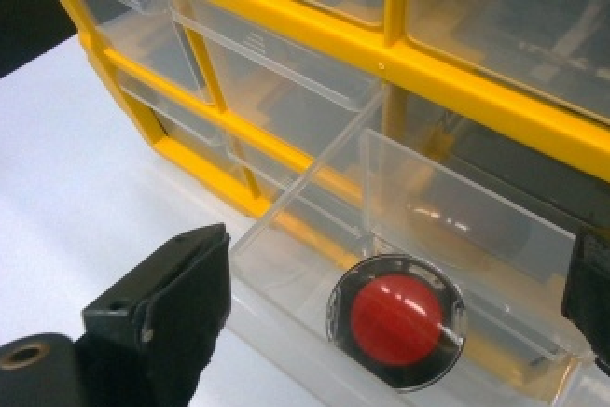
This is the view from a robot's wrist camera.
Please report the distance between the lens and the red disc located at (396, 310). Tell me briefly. About 6.9 inches.
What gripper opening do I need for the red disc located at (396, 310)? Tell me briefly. Around 1.5 inches, I'd say.
